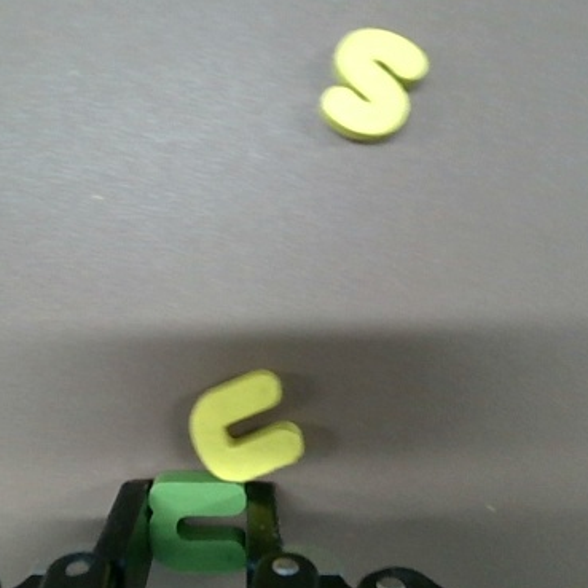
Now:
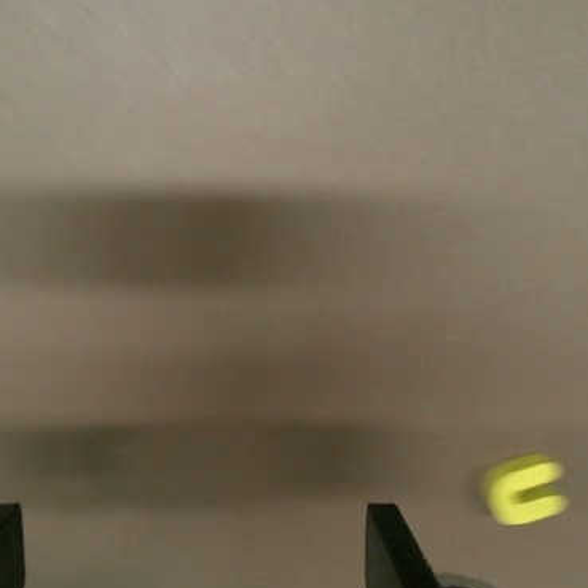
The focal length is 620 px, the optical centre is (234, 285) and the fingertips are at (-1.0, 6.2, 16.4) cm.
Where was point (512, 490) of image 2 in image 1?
[218, 424]
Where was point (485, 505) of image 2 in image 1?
[192, 448]
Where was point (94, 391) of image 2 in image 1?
out of view
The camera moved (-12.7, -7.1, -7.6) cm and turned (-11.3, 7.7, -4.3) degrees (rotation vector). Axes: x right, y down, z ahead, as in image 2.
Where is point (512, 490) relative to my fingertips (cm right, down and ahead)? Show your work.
Same point in image 1: (218, 424)
Lens distortion: small
With the camera's turn undone = (218, 424) rotated by (11.3, -7.7, 4.3) degrees = (129, 296)
Shift in x = 129 - 512 = -383 px
Pixels from centre = 129 - 234 = -105 px
Depth = (focal length * move right - pixels from centre * move ahead) / shift = (620 * (-12.7) - (-105) * (-7.6)) / (-383) = (-7874 - 798) / (-383) = -8672 / (-383) = 22.6 cm
Right of the camera = (x - centre x) * depth / focal length = (512 - 234) * 22.6 / 620 = 10.1 cm
Down from the camera = (y - centre y) * depth / focal length = (490 - 285) * 22.6 / 620 = 7.5 cm
Offset = (right, down, depth) - fingertips = (10.1, 7.5, 22.6) - (-1.0, 6.2, 16.4) = (11.1, 1.3, 6.2) cm
Between the fingers? no
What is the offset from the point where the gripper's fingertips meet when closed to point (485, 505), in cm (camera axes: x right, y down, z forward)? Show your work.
Same point in image 1: (192, 448)
Lens distortion: small
With the camera's turn undone = (192, 448) rotated by (11.3, -7.7, 4.3) degrees = (102, 317)
Shift in x = 102 - 485 = -383 px
Pixels from centre = 102 - 234 = -132 px
Depth = (focal length * move right - pixels from centre * move ahead) / shift = (620 * (-12.7) - (-132) * (-7.6)) / (-383) = (-7874 - 1003.2) / (-383) = -8877.2 / (-383) = 23.2 cm
Right of the camera = (x - centre x) * depth / focal length = (485 - 234) * 23.2 / 620 = 9.4 cm
Down from the camera = (y - centre y) * depth / focal length = (505 - 285) * 23.2 / 620 = 8.2 cm
Offset = (right, down, depth) - fingertips = (9.4, 8.2, 23.2) - (-1.0, 6.2, 16.4) = (10.4, 2.0, 6.8) cm
Between the fingers? no
